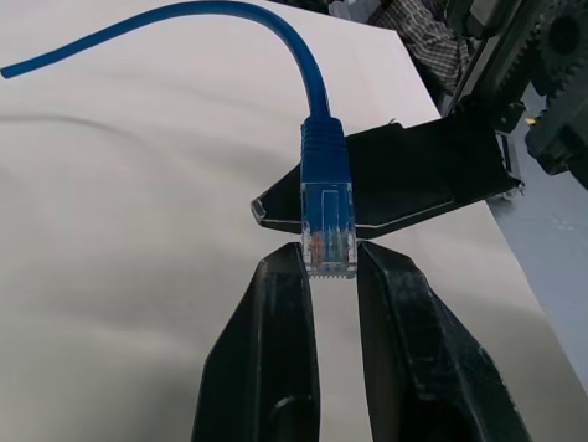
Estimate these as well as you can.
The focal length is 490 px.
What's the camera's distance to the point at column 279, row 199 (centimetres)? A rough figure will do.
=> ~12 centimetres
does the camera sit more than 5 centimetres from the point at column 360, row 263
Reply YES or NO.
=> YES
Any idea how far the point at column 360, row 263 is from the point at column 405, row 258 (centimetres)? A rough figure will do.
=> ~1 centimetre
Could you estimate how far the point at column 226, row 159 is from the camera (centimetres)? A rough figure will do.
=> ~25 centimetres
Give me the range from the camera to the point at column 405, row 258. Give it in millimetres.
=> ~88 millimetres
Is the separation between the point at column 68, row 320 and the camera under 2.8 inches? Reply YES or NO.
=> NO
